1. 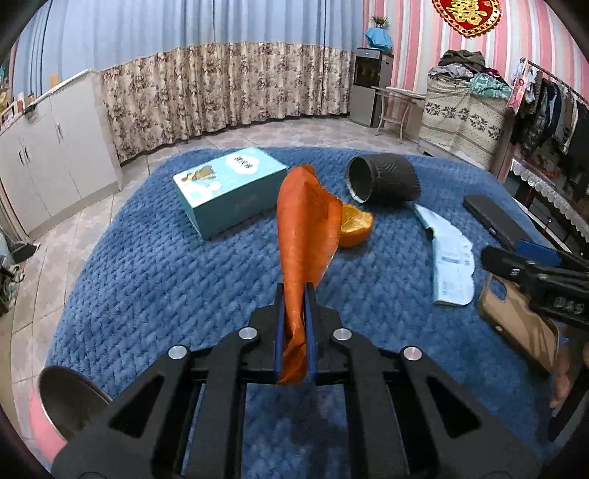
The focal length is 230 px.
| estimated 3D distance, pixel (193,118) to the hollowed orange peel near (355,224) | 2179 mm |
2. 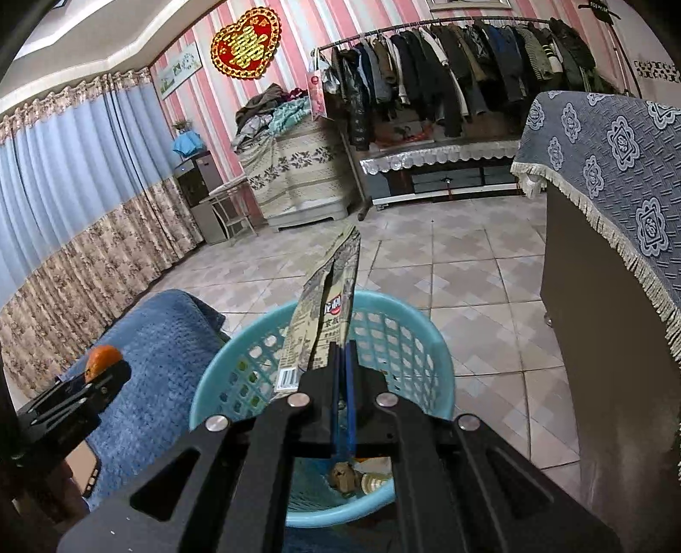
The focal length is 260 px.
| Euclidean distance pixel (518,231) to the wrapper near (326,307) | 1426 mm |
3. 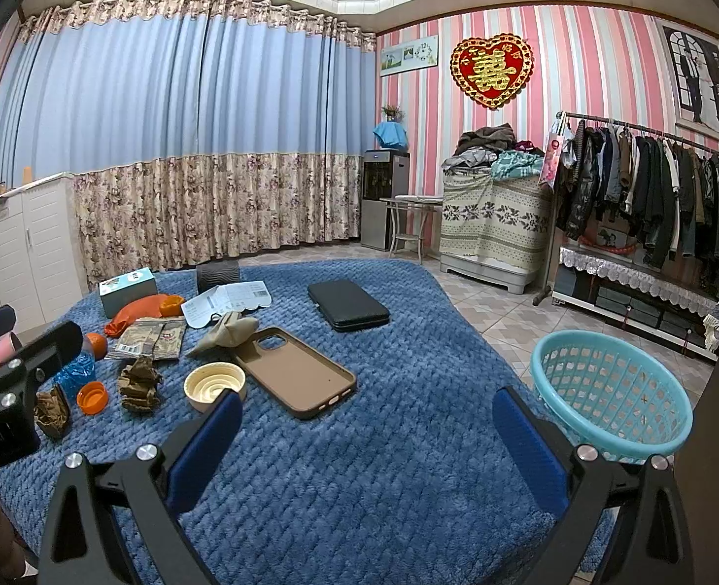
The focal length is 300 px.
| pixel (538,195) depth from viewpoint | 1690 mm |
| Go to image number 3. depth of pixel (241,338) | 306 mm |
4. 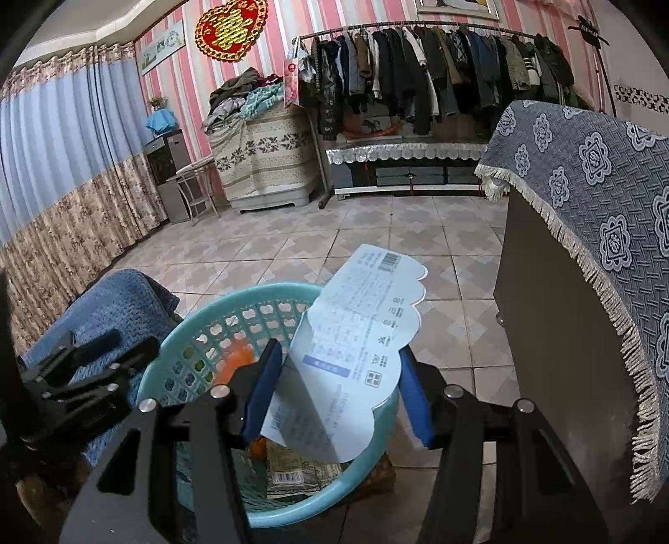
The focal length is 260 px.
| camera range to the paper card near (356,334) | 119 mm |
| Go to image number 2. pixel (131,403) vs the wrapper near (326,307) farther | pixel (131,403) |
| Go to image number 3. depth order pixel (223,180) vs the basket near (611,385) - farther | pixel (223,180) |
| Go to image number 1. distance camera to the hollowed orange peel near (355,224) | 203 mm |
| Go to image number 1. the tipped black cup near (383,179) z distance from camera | 227 mm |
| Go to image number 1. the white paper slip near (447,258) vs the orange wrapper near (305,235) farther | the white paper slip |
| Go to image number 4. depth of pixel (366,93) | 1308 mm |
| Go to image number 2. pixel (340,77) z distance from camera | 1368 mm |
